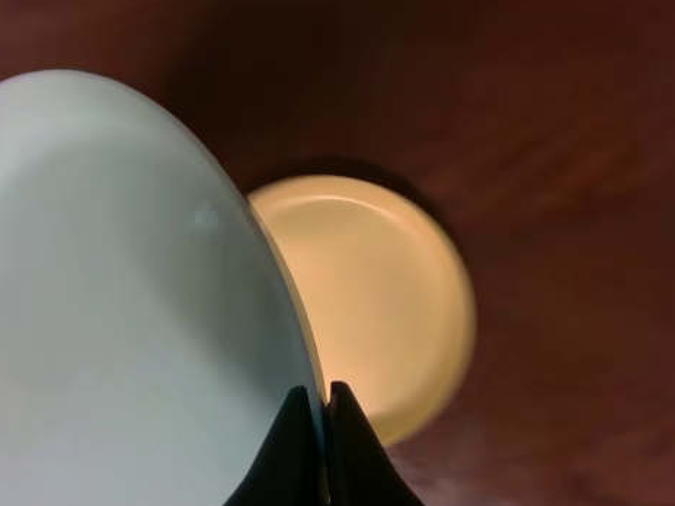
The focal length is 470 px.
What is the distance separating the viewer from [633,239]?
313 mm

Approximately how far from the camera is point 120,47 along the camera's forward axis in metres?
0.321

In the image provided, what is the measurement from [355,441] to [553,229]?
0.936 feet

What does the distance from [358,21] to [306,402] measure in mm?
292

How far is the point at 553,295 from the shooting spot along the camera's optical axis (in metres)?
0.318

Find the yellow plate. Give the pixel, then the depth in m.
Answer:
(377, 287), 0.316 m

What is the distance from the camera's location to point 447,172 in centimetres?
31.6

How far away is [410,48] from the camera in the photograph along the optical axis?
0.312 meters

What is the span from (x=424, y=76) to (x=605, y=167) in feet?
0.428

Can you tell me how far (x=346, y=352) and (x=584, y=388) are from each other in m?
0.158

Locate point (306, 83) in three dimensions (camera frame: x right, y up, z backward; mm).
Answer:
(-21, 114, -317)

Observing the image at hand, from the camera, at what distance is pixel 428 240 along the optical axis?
0.312 metres

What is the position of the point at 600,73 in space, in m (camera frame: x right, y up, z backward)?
(0.166, 0.114, -0.308)

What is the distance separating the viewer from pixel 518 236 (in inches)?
12.47

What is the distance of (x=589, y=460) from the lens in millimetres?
325

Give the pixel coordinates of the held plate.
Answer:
[64, 310]
